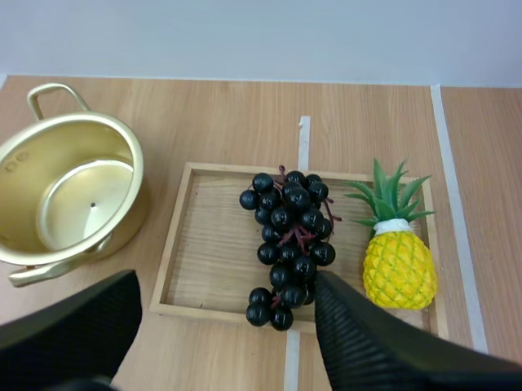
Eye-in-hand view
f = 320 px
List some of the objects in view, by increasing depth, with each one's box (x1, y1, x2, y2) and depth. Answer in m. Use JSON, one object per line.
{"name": "yellow toy pineapple", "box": [347, 160, 437, 310], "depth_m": 0.250}
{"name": "black grape bunch", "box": [239, 165, 342, 331], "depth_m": 0.281}
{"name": "wooden tray", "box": [151, 163, 448, 339], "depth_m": 0.319}
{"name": "gold metal pot", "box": [0, 83, 148, 287], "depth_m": 0.369}

